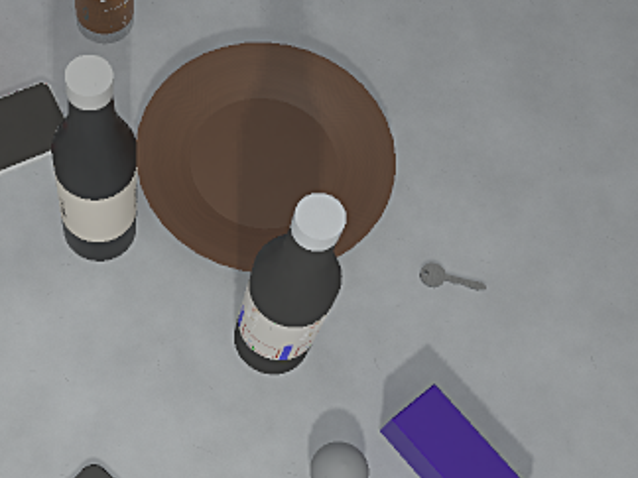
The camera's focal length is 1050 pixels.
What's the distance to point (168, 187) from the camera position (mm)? 855 millimetres
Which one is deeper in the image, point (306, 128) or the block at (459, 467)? Point (306, 128)
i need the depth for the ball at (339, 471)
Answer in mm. 756 millimetres
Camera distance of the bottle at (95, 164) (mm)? 694 millimetres
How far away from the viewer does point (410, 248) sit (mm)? 883 millimetres
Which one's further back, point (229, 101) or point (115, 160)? Point (229, 101)
